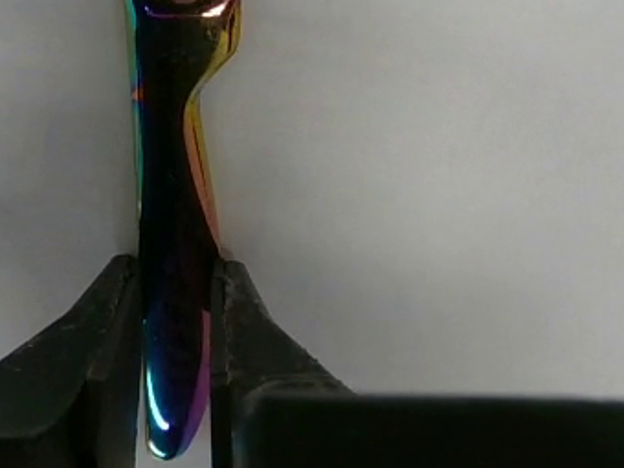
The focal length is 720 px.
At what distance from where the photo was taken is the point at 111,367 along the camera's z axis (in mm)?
89

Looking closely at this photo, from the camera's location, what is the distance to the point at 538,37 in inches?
5.30

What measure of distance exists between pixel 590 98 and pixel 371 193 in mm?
44

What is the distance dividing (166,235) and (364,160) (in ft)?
0.135

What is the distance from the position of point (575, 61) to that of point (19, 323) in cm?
12.4

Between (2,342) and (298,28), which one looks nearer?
(298,28)

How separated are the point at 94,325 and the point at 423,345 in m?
0.094

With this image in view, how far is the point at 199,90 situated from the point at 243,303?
3.8 cm

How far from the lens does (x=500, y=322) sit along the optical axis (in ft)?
0.572

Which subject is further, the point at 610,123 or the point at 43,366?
the point at 610,123

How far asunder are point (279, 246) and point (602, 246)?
0.232 ft

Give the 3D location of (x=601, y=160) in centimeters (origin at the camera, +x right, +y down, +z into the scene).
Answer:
(5.7, -1.5, 15.3)

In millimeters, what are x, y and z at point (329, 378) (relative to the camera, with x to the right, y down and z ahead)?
(2, 17, 88)

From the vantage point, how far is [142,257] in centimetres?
14.1

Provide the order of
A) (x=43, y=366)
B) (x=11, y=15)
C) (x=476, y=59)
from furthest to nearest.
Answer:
(x=476, y=59)
(x=11, y=15)
(x=43, y=366)

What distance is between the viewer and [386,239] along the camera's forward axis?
0.508 ft

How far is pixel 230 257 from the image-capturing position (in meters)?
0.151

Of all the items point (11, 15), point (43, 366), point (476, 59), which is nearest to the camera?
point (43, 366)

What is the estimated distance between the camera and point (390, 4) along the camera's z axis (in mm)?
126

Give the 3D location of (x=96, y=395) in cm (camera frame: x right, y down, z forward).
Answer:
(-2.4, 1.8, 7.8)

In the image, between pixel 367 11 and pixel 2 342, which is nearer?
pixel 367 11

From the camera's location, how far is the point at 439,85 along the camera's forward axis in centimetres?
13.6

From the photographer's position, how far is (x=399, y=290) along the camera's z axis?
164 millimetres
